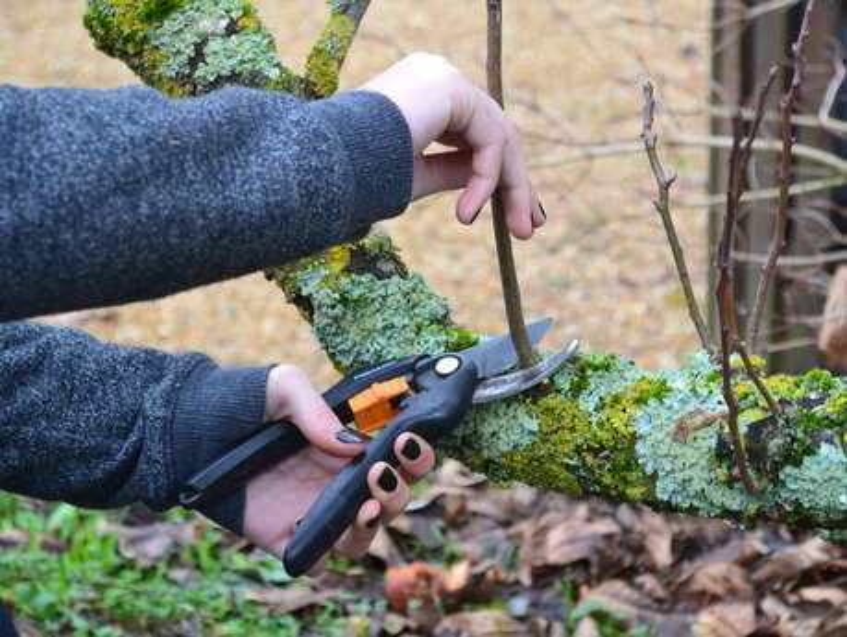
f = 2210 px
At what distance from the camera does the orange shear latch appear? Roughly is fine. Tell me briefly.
It's roughly 1061mm from the lens.
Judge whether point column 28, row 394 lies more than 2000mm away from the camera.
nope
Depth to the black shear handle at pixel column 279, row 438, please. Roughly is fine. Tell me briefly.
1075mm or so.
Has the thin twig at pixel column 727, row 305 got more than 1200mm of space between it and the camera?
nope
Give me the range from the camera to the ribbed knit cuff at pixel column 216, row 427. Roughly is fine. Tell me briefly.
About 1071mm.
